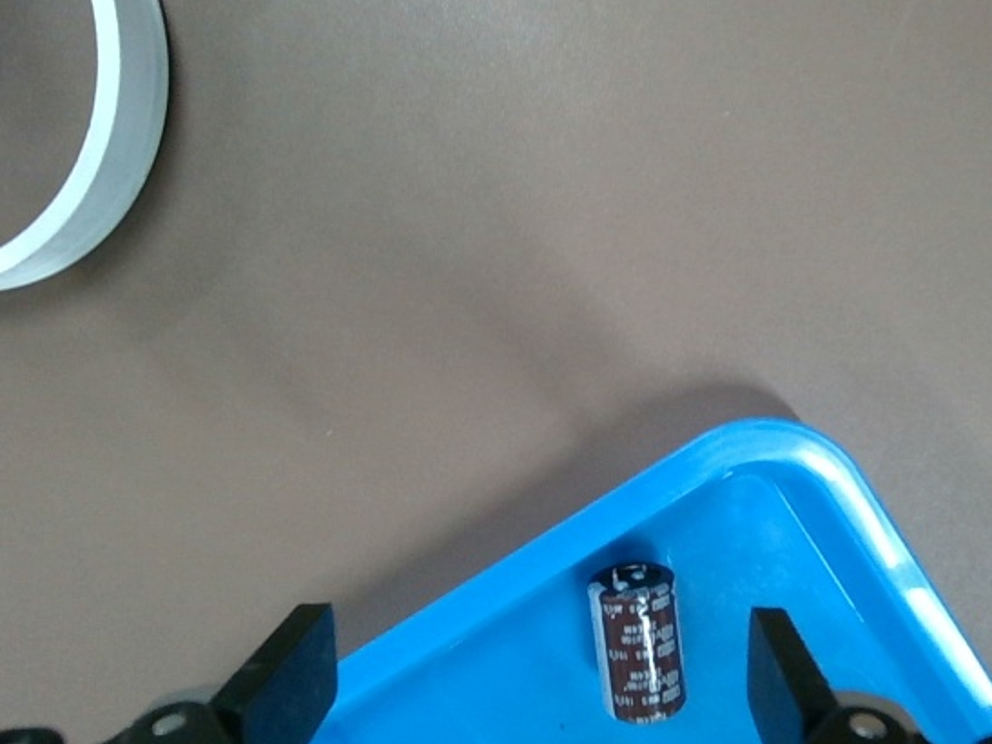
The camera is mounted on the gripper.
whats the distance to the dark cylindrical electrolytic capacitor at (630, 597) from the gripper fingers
2.7 in
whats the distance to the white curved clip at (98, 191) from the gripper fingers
8.2 in
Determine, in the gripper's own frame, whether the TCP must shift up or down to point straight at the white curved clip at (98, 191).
up
